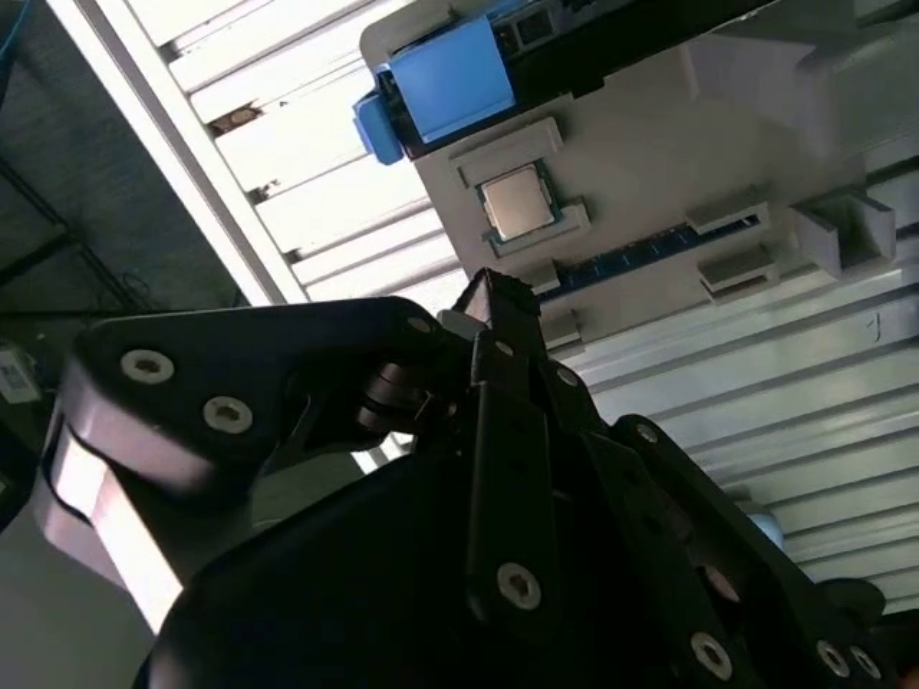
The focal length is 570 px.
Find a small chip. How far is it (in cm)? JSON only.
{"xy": [513, 201], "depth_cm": 30.1}
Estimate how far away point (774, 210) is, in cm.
30.8
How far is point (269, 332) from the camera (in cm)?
9.4
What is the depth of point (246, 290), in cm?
35.1
